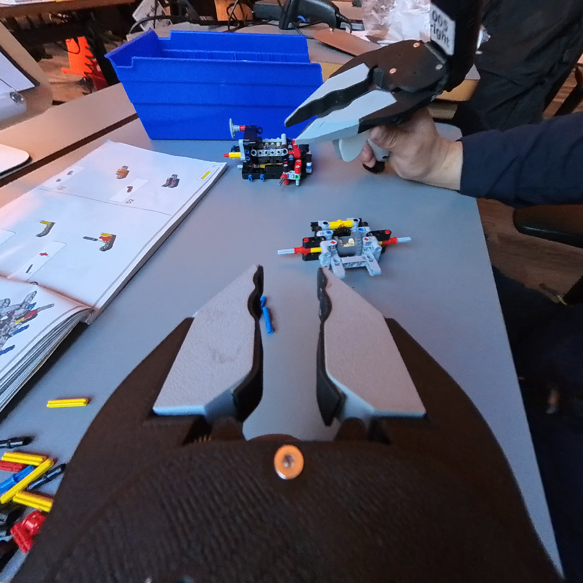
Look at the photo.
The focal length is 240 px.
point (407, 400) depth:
65 millimeters.
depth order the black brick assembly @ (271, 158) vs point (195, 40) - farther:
Point (195, 40).
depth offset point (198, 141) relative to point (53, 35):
-905 millimeters.
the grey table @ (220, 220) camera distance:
283 millimeters.
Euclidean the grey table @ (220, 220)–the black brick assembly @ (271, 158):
126 millimeters.
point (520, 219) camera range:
329 millimeters.
